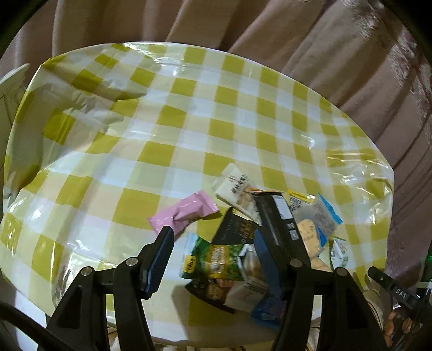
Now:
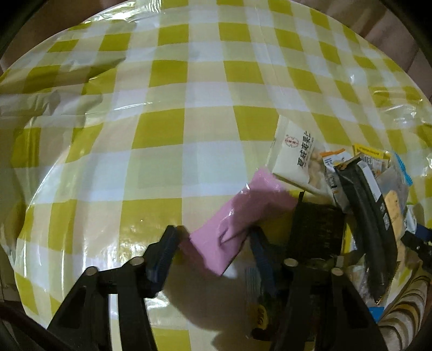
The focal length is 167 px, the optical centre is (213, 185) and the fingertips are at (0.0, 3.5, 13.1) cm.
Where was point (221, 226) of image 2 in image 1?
[175, 211]
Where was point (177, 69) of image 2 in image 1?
[178, 116]
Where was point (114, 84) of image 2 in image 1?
[133, 112]
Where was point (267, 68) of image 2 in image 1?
[239, 130]
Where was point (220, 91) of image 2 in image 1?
[201, 140]
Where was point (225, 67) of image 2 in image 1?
[210, 123]
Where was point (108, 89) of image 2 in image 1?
[129, 114]
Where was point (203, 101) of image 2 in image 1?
[188, 144]
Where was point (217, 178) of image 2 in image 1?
[182, 189]
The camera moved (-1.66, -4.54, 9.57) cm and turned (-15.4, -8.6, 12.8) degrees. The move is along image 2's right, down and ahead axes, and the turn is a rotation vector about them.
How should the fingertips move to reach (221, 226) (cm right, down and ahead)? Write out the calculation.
In image 1: (175, 211)
Lens distortion: small
Without the rotation = (175, 211) rotated by (15.4, 8.6, -12.8) degrees = (202, 171)
Shift in y = 171 - 226 = -55 px
Pixels from centre = 171 - 185 = -14 px
Depth = (focal length * move down - pixels from centre * move ahead) / shift = (167 * (-4.54) - (-14) * 9.57) / (-55) = (-758.18 - (-133.98)) / (-55) = -624.2 / (-55) = 11.3 cm
Right of the camera = (x - centre x) * depth / focal length = (221 - 213) * 11.3 / 167 = 0.5 cm
Down from the camera = (y - centre y) * depth / focal length = (226 - 185) * 11.3 / 167 = 2.8 cm
From the fingertips = (right, down, depth) - fingertips = (0.5, 2.8, 11.3) - (0.0, 3.5, 13.1) = (0.5, -0.7, -1.8) cm
Is that point where the fingertips would close? maybe
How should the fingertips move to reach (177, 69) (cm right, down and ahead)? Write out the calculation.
In image 1: (178, 116)
Lens distortion: too large to triangulate
Depth: about 20.3 cm
Right of the camera: about -5.5 cm
Down from the camera: about -17.6 cm
From the fingertips = (right, down, depth) - fingertips = (-5.5, -17.6, 20.3) - (0.0, 3.5, 13.1) = (-5.5, -21.1, 7.2) cm
Is that point where the fingertips would close? no
